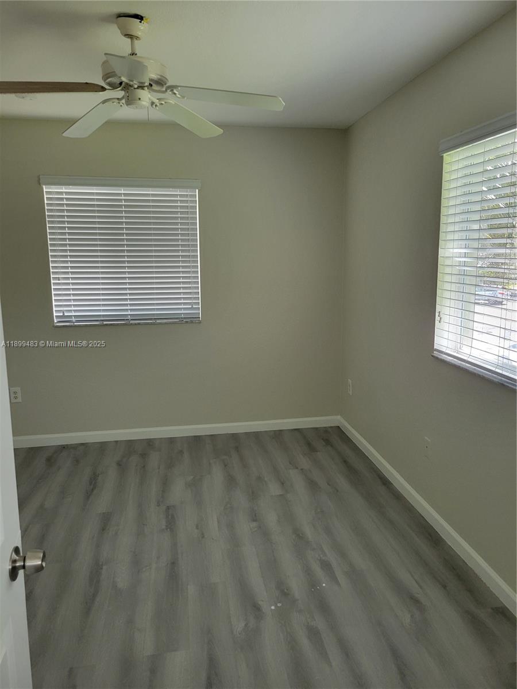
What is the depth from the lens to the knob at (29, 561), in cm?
102.0
